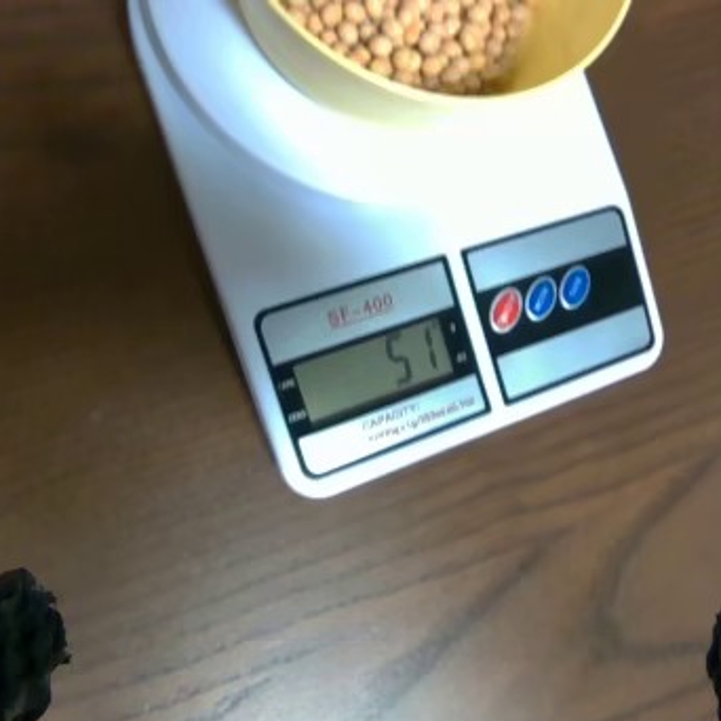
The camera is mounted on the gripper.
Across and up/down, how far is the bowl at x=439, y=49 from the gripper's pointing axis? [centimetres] 1.5 centimetres to the right, 7.1 centimetres up
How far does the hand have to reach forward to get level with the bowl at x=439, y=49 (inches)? about 6.1 inches
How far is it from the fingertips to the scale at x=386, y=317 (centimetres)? about 13.7 centimetres
